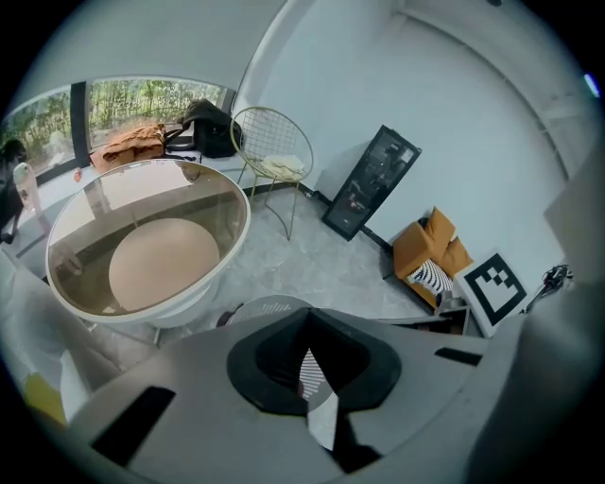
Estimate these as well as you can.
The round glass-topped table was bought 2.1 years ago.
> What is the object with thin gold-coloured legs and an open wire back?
A wire chair
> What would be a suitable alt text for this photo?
A fisheye view of a pale-walled room with furniture standing on a grey floor near a window.
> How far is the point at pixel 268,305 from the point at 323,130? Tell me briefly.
Straight line: 173.6 cm.
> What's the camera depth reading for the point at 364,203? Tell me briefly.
It's about 120.4 cm away.
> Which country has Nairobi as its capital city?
Nairobi is the capital of Kenya.
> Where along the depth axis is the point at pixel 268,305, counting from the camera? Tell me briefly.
Roughly 41.9 cm from the viewpoint.
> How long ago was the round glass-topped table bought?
It was bought 2.1 years ago.
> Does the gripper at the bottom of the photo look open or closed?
It looks open
